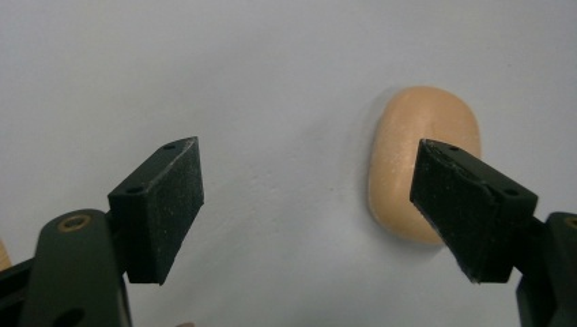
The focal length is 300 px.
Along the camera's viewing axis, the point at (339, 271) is 6.2 inches out.
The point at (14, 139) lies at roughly 6.6 inches from the camera.
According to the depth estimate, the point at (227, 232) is 6.3 inches from the camera.
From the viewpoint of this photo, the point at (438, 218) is 3.6 inches away.
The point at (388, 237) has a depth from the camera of 6.5 inches.
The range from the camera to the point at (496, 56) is 8.4 inches.
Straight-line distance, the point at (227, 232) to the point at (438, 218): 4.2 inches.
